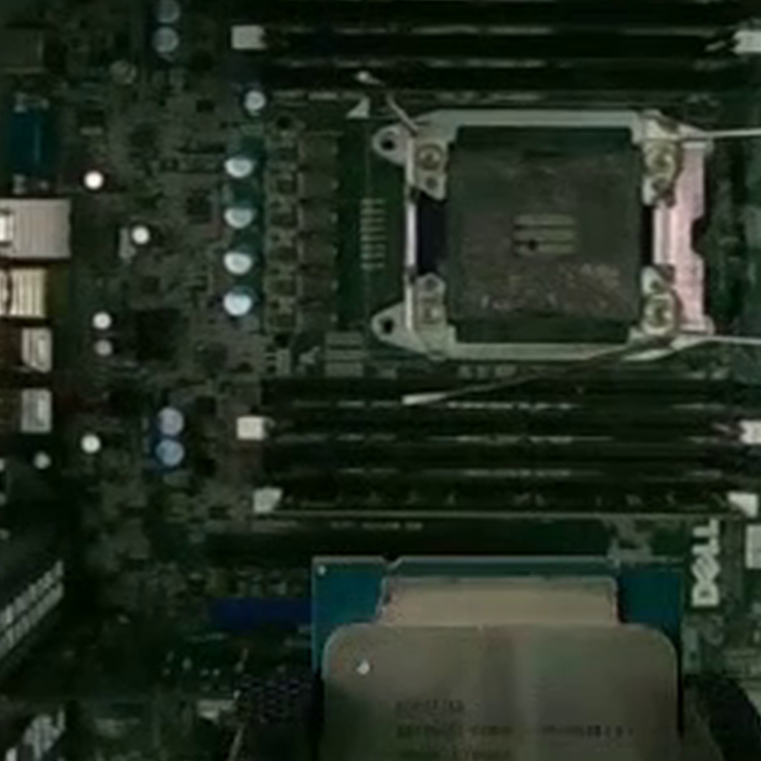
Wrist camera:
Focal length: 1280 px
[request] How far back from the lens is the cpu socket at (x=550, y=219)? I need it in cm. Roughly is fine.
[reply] Depth: 39 cm.
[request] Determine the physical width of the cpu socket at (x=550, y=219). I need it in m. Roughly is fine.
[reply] My estimate is 0.09 m.
